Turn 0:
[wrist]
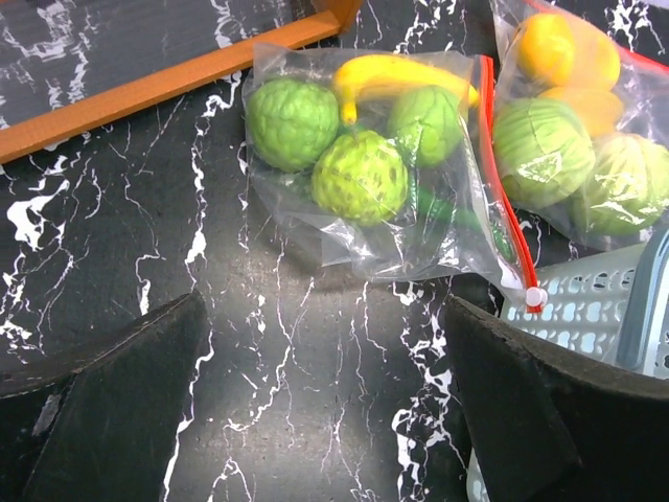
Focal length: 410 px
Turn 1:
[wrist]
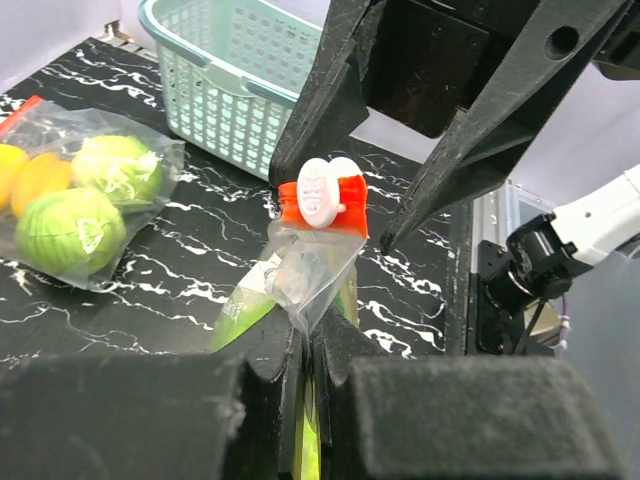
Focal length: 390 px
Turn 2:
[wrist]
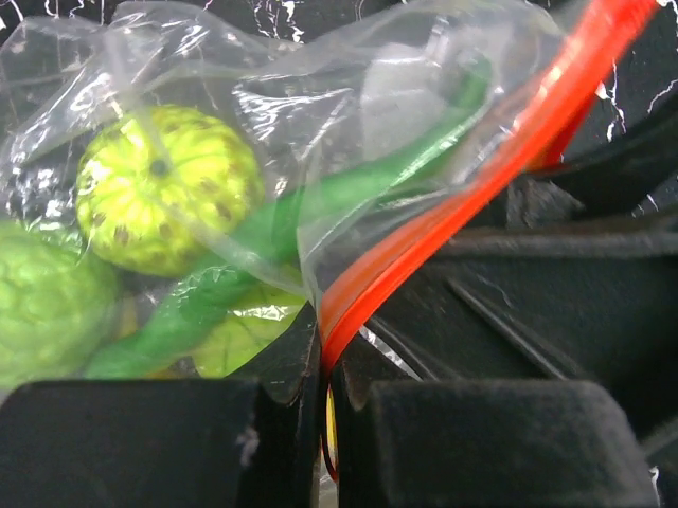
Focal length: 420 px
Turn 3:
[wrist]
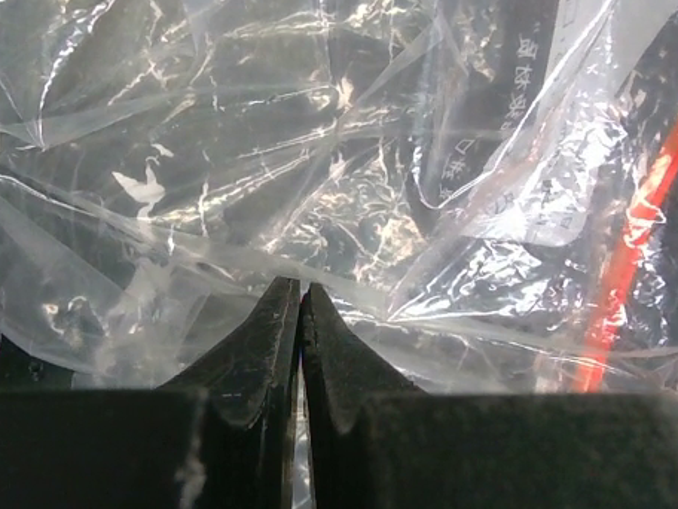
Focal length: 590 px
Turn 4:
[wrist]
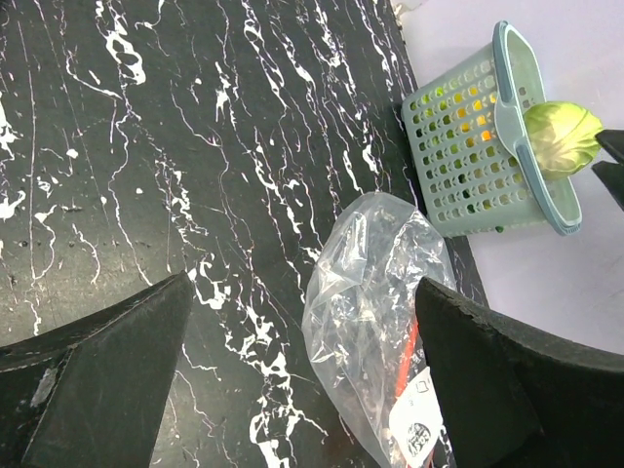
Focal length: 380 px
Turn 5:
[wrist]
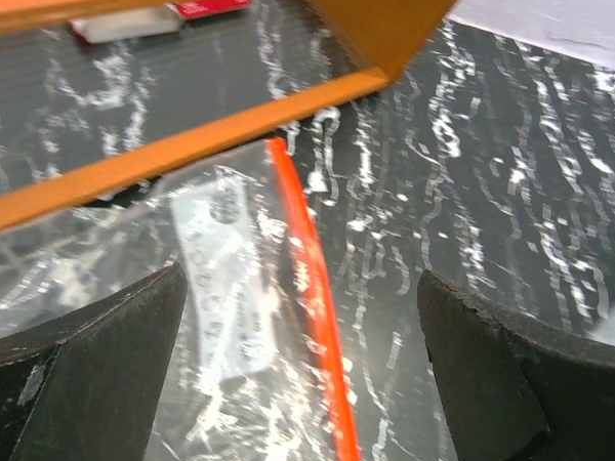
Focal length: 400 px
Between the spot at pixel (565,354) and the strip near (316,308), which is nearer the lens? spot at pixel (565,354)
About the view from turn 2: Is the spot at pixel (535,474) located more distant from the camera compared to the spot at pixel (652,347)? No
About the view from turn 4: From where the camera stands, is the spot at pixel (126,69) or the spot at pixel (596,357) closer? spot at pixel (596,357)
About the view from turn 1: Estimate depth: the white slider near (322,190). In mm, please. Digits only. 108
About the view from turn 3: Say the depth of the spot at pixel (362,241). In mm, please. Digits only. 185
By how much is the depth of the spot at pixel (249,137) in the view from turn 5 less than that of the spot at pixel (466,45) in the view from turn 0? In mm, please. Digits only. 122
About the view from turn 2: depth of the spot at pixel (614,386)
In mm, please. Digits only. 92
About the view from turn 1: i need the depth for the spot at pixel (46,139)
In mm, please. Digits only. 501
